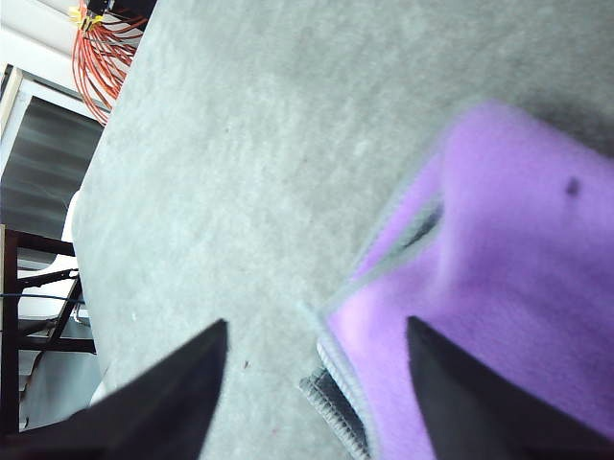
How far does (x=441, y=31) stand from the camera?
201 mm

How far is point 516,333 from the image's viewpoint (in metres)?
0.133

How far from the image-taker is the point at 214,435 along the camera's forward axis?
0.251 m

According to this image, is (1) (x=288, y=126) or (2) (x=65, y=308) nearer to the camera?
(1) (x=288, y=126)

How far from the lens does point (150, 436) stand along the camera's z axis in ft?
0.255

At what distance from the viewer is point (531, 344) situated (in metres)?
0.130

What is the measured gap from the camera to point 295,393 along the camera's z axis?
0.213 m

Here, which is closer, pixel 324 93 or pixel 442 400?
pixel 442 400

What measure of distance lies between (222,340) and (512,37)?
158 millimetres

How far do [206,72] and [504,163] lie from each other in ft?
1.049

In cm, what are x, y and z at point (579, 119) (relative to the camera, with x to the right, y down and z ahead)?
(8.9, -3.7, 14.7)

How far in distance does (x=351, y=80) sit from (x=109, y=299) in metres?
0.325

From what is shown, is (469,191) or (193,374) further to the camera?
(469,191)

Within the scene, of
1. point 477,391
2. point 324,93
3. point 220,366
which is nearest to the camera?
point 477,391

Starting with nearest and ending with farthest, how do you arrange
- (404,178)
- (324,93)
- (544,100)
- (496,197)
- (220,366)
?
1. (220,366)
2. (496,197)
3. (544,100)
4. (404,178)
5. (324,93)

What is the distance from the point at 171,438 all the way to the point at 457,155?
11.7 cm

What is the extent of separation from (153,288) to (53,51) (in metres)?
1.672

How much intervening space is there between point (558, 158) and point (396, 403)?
100 mm

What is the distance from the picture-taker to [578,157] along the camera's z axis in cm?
12.4

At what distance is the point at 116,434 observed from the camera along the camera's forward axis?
0.070 meters

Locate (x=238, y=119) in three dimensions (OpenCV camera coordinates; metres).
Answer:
(-0.057, -0.082, 0.324)

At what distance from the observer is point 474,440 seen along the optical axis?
0.083 metres

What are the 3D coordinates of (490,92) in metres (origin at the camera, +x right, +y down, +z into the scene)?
(0.070, -0.055, 0.174)
